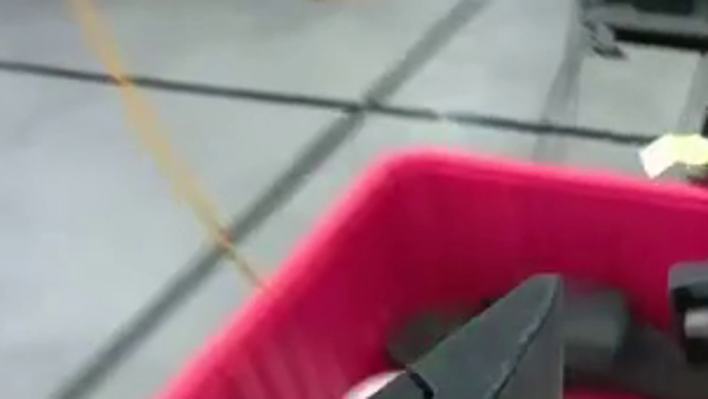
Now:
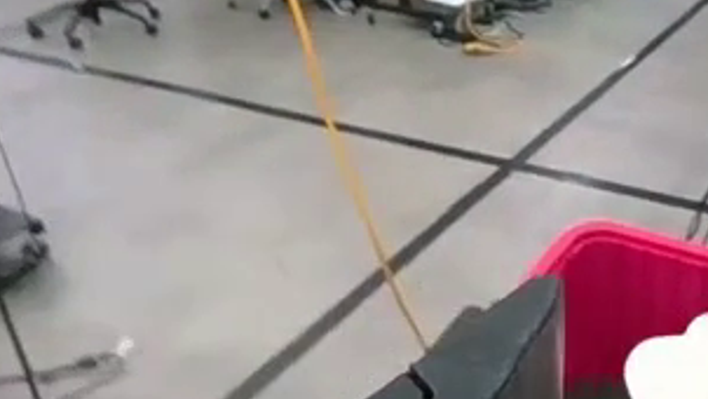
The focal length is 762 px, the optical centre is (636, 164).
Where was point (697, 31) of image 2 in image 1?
out of view
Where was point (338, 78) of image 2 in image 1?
[159, 34]
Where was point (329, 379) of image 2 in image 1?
[182, 352]
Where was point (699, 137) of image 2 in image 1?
[552, 60]
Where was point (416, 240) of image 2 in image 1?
[265, 197]
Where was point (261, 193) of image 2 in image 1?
[82, 167]
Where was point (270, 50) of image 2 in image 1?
[75, 9]
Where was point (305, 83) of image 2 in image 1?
[121, 42]
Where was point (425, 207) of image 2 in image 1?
[272, 162]
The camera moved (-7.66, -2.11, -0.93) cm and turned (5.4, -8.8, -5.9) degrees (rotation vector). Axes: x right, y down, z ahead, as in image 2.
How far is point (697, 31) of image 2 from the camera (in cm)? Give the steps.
Same point in image 1: out of view, so can't triangulate
Estimated depth ≈ 457.6 cm
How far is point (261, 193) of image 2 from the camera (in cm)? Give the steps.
Same point in image 1: (82, 167)
Lens distortion: too large to triangulate
Estimated depth ≈ 288.2 cm
